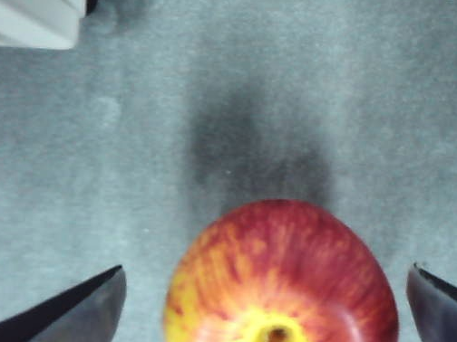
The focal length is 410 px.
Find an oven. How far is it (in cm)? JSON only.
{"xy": [29, 14], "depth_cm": 12.1}
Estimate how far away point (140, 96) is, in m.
0.179
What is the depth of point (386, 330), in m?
0.117
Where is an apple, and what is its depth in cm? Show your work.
Location: (282, 308)
Edges: (164, 307), (395, 307)
Span in the image = 395 - 164 = 231 px
Real span ≈ 6.9 cm
Depth = focal length * real span / span in the image = 410 * 6.9 / 231 = 12.2 cm
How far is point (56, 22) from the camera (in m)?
0.133
